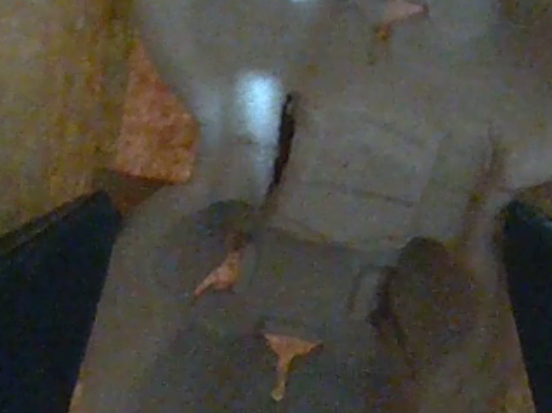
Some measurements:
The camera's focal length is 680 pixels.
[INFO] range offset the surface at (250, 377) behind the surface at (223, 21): 3.2 centimeters.
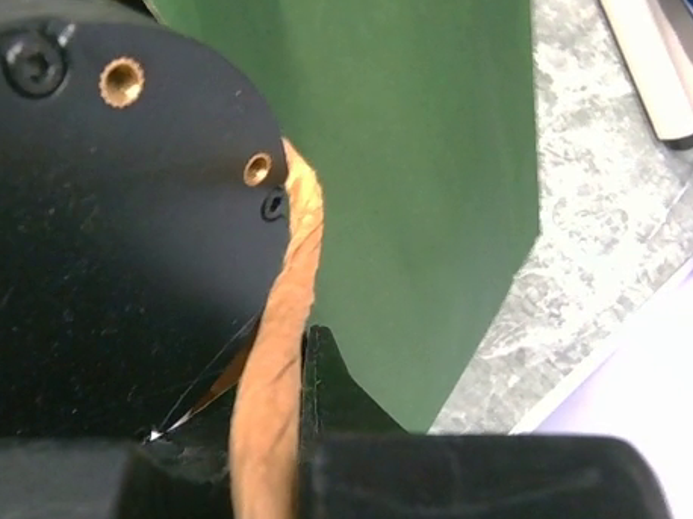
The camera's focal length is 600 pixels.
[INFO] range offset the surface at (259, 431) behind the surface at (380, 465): 4.8 centimeters.
